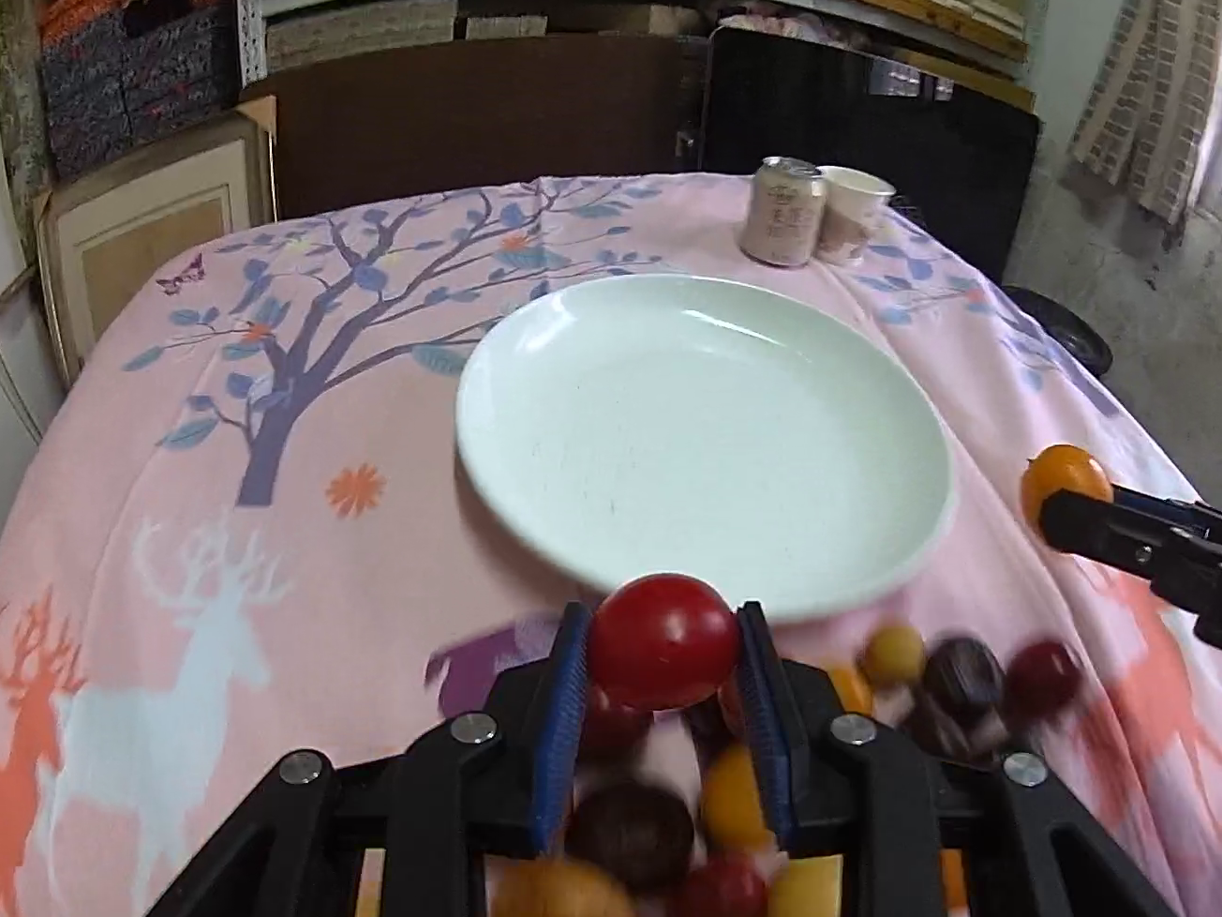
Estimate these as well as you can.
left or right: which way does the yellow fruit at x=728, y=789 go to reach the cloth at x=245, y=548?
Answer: left
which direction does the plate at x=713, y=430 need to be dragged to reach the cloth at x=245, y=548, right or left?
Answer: left
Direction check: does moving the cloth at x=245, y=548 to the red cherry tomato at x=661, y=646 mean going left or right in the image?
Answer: right
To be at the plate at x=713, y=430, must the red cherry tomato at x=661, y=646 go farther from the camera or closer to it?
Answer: farther
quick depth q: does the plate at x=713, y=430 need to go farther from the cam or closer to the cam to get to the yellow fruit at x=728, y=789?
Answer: closer
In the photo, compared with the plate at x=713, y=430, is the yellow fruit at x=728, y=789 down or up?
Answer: down
